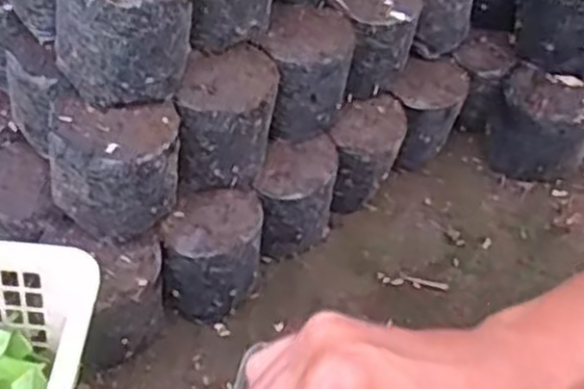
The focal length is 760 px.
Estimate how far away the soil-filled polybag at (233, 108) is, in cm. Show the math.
Opposite edges: (237, 44), (236, 187)
Physical size ≈ 11.8 cm
Size in the image = √((237 - 236)² + (187 - 44)²) = 143 px
Distance from the camera = focal length · physical size / size in the image = 760 · 11.8 / 143 = 62.7 cm
